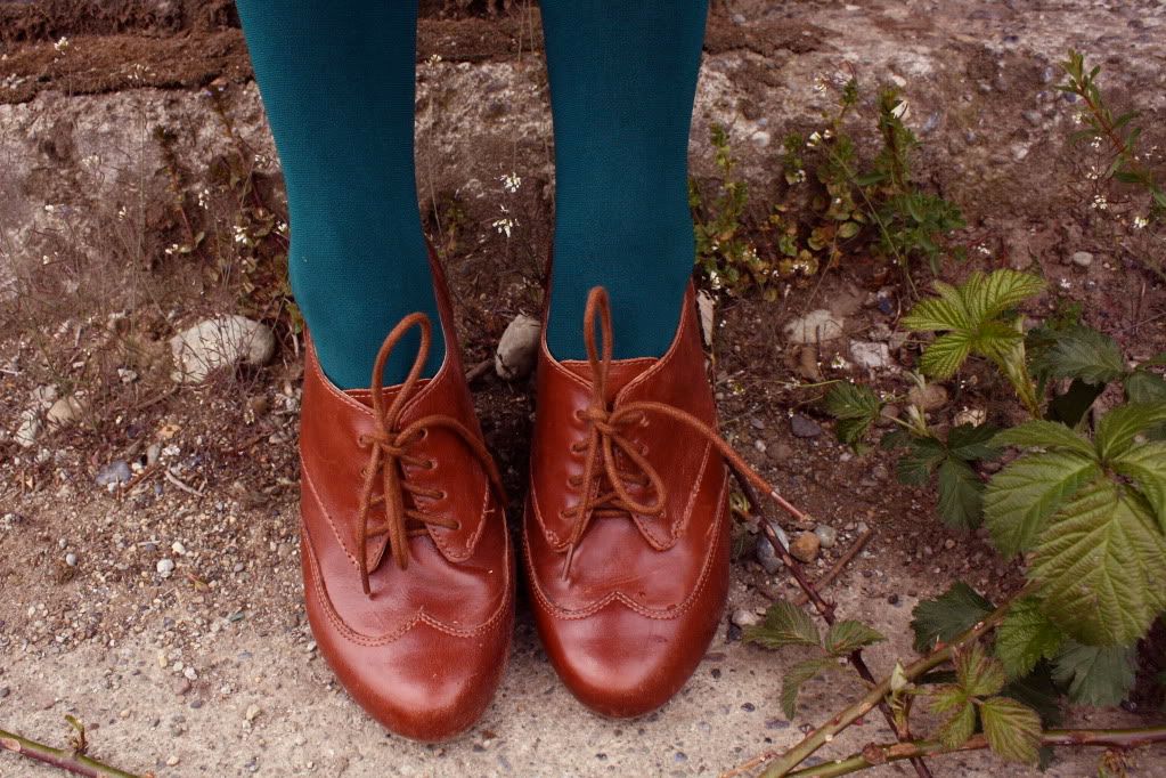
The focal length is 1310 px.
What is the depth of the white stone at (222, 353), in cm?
70.9
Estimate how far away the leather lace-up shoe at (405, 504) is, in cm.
55.1
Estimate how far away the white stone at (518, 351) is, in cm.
69.1
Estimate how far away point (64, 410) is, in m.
0.69
